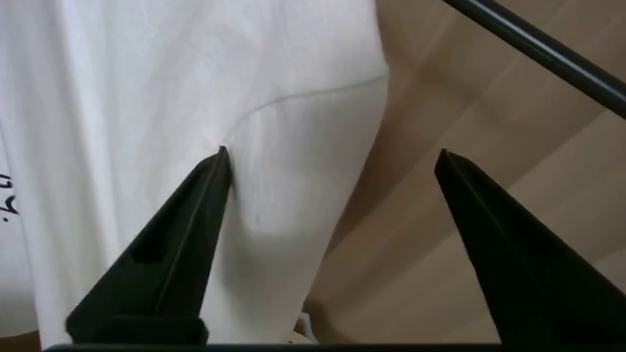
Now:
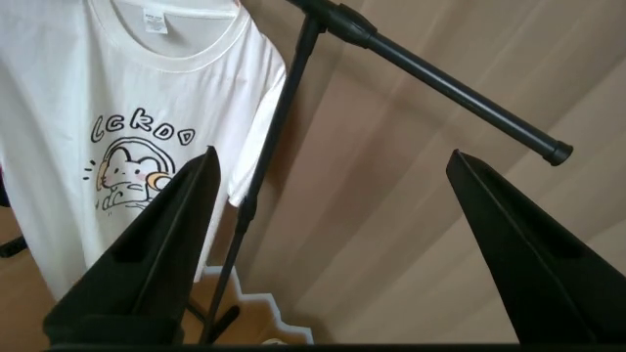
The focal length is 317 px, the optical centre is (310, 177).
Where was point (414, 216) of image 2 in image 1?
[432, 200]
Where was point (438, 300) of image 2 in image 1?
[450, 293]
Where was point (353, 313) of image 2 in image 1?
[357, 300]
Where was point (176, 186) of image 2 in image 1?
on the gripper
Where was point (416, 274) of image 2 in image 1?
[428, 263]
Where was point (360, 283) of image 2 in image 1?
[367, 269]
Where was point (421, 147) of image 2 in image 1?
[447, 122]
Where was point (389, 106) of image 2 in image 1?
[416, 73]
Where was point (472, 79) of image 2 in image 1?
hidden
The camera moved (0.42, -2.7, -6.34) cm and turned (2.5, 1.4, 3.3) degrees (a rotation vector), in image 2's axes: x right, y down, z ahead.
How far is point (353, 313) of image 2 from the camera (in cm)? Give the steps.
Match in image 1: (357, 300)
Lens distortion: small
Corrected for the turn = (357, 300) rotated by (-2.5, -1.4, -3.3) degrees = (357, 313)
Disparity in x = 357 − 353 = 4 px, too small to triangulate
Depth ≈ 104.2 cm
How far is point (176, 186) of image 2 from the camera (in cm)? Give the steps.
Match in image 1: it moves with the camera, so can't triangulate
Depth ≈ 11.3 cm
